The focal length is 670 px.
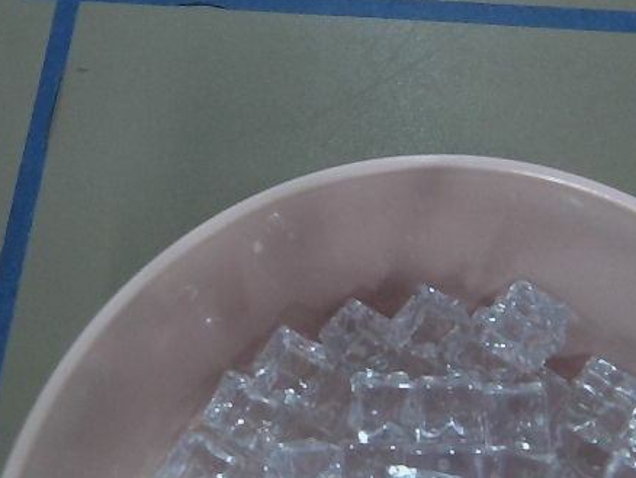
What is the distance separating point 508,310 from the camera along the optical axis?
20.7 centimetres

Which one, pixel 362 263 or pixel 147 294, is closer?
pixel 147 294

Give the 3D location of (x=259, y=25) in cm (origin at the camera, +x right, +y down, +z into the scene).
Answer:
(-2.5, -9.1, 28.7)

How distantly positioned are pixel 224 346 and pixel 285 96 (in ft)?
0.39

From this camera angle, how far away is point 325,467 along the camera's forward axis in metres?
0.20

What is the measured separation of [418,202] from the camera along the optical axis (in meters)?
0.18

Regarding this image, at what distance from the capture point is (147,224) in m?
0.27

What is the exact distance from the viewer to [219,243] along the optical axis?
164mm

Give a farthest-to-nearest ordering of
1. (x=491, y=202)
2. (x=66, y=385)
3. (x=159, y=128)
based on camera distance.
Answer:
(x=159, y=128) → (x=491, y=202) → (x=66, y=385)

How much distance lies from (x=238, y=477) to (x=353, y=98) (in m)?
0.15

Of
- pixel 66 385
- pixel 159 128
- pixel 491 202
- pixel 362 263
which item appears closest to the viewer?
pixel 66 385

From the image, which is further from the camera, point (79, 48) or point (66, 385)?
point (79, 48)

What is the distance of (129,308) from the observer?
15.8cm

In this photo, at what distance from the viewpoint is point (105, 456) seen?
0.18 meters

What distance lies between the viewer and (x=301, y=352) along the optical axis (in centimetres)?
21.5

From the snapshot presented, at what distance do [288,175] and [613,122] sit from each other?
13.4 centimetres

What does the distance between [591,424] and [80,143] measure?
215 mm

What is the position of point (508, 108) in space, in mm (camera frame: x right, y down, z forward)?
(78, -53, 274)

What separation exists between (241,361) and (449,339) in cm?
6.7

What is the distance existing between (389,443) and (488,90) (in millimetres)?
152

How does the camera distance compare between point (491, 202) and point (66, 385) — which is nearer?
point (66, 385)

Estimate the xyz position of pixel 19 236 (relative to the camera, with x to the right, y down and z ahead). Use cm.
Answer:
(-11.7, -0.1, 26.6)

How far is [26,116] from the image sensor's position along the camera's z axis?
279 millimetres
